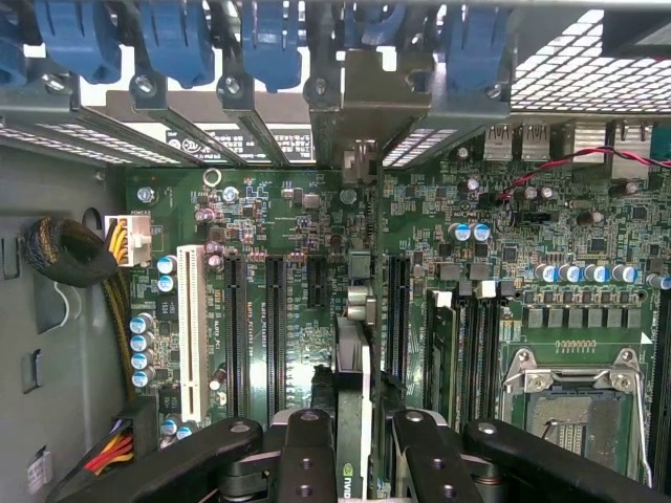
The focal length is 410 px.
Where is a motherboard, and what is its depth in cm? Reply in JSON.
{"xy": [514, 314], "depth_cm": 21.3}
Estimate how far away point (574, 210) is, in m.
0.209
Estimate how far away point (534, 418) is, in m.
0.217
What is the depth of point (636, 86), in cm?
13.6
